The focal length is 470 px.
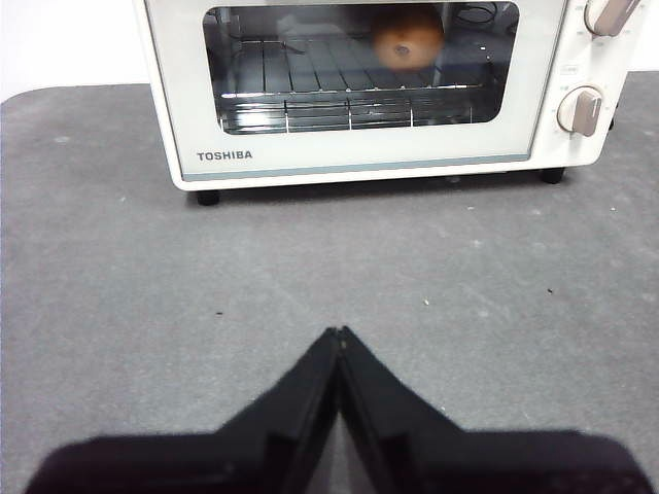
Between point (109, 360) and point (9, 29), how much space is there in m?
0.623

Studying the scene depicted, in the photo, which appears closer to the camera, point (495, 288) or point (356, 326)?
point (356, 326)

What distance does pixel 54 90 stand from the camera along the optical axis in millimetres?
688

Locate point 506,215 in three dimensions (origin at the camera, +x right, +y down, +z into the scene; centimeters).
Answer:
(14.2, -2.7, 39.4)

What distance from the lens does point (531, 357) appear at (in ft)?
0.878

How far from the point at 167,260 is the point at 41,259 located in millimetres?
93

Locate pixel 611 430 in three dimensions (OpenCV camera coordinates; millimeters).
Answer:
(134, 90, 230)

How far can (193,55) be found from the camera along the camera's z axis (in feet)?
1.045

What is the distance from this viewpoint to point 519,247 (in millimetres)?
357

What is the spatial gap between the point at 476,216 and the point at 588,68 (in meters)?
0.138

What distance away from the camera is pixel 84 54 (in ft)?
2.234

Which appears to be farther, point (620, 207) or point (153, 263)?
point (620, 207)

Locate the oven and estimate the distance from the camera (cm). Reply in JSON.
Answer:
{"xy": [371, 166], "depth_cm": 38.9}

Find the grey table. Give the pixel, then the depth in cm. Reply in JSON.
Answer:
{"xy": [155, 298], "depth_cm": 31.0}

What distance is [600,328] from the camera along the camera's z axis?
0.938 ft

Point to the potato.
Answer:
[409,38]

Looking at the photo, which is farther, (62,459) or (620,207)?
(620,207)

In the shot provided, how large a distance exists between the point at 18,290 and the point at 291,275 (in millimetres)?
185

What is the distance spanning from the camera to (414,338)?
28.0 centimetres

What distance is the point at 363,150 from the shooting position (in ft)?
1.249
